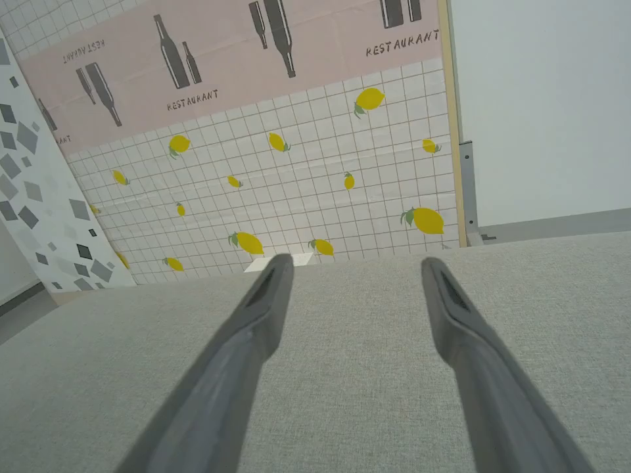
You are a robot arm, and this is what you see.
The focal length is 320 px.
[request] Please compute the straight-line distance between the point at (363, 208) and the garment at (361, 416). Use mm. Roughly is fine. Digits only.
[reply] No garment in view
[request] depth from camera for the point at (343, 136)
Use mm. Roughly is fine. Digits only.
[reply] 867
[request] Is the distance from the camera to the point at (449, 75) smaller than the distance from the camera to the point at (159, 234)?
[reply] Yes
[request] What is the distance between the camera and the lemon-print panel at (319, 171)? Use mm. Roughly is fine. Digits only.
[reply] 928
[request] Point to the white wall, then give the depth in mm.
[reply] (582, 98), 810 millimeters
